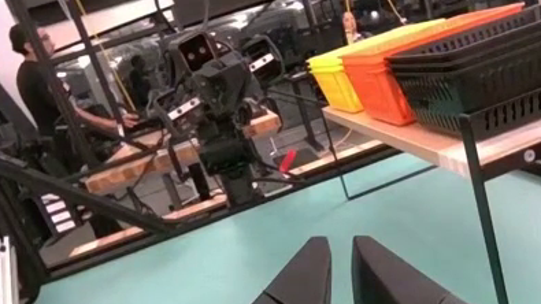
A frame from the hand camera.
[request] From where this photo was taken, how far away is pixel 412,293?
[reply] Roughly 7.3cm from the viewpoint.
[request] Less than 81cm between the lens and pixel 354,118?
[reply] yes
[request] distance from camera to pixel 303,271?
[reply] 8.3cm from the camera.
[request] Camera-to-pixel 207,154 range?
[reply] It's about 73.0cm away.
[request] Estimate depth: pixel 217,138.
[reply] Close to 72.2cm.
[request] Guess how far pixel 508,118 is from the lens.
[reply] It's 28.7cm away.
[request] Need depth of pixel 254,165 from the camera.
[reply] The depth is 76.9cm.
